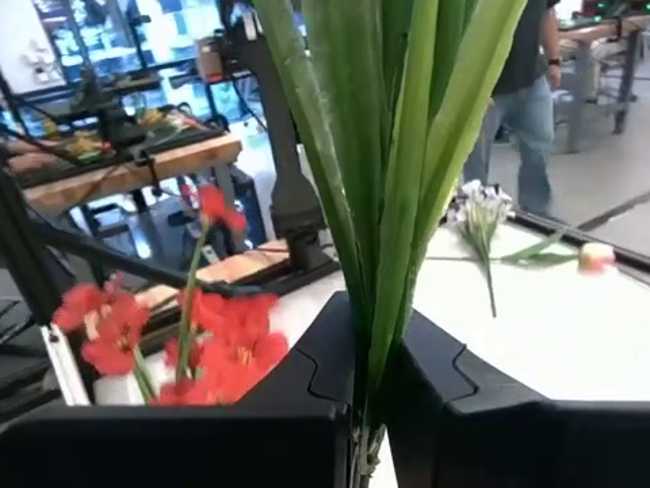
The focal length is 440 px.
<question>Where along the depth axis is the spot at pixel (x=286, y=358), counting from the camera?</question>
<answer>7.1 cm.</answer>
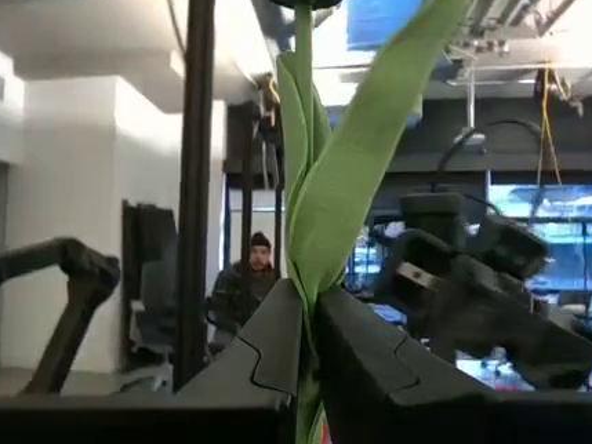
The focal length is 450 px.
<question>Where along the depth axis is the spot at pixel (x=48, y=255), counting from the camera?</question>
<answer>69.0 cm.</answer>
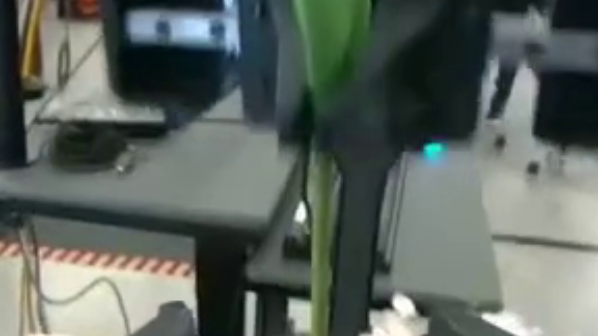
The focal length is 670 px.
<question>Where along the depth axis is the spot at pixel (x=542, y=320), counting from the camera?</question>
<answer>240.2 cm.</answer>
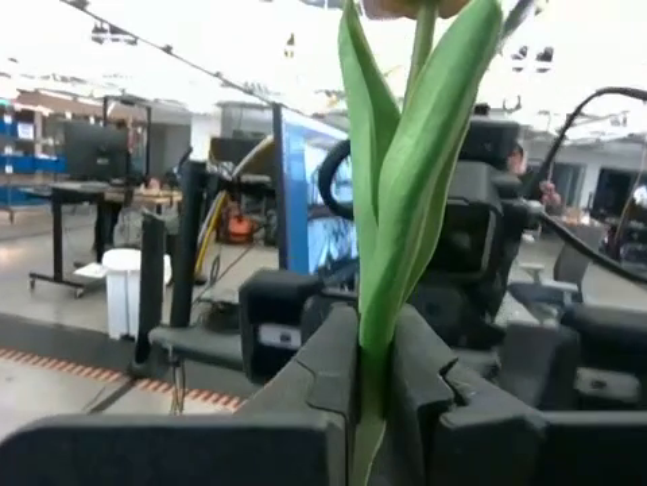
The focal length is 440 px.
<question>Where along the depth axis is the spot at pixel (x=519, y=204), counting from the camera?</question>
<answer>18.1 cm.</answer>
